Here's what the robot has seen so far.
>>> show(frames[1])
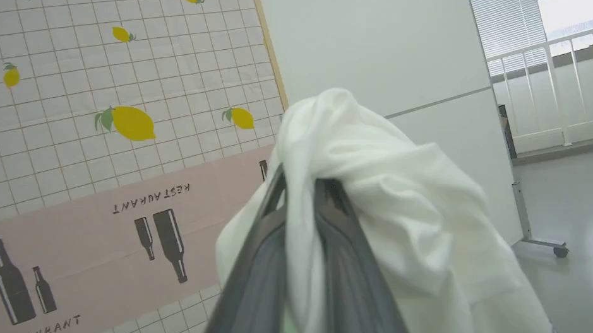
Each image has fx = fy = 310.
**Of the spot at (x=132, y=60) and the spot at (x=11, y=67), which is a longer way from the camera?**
spot at (x=132, y=60)

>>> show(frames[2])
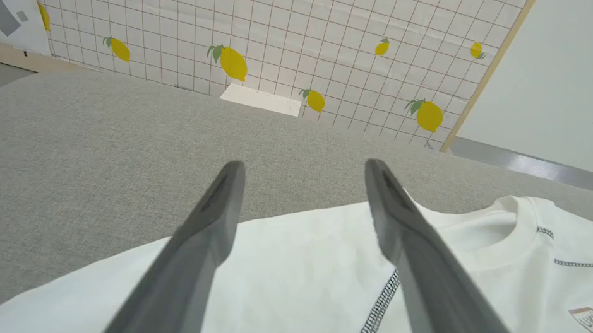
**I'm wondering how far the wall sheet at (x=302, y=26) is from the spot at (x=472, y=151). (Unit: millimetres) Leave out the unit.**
792

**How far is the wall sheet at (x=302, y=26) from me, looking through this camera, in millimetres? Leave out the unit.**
783

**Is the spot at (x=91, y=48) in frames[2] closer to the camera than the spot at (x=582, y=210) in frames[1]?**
yep

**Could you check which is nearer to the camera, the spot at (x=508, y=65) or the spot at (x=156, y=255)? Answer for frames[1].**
spot at (x=156, y=255)

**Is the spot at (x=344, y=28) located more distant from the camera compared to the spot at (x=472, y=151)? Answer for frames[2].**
nope

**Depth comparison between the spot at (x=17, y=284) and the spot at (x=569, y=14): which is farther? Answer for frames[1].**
spot at (x=569, y=14)

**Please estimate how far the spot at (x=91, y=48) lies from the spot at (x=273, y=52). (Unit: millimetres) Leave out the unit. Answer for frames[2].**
551

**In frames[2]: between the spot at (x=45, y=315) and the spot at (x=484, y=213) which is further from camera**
spot at (x=484, y=213)

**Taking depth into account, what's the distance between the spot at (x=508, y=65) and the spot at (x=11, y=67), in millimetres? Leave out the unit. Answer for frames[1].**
3282

